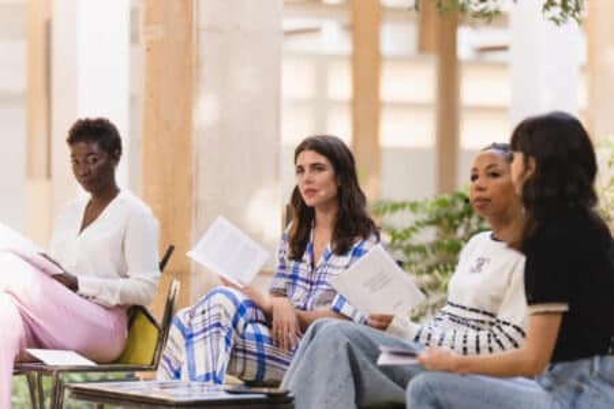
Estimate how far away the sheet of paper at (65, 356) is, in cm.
786.7
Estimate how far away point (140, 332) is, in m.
8.466
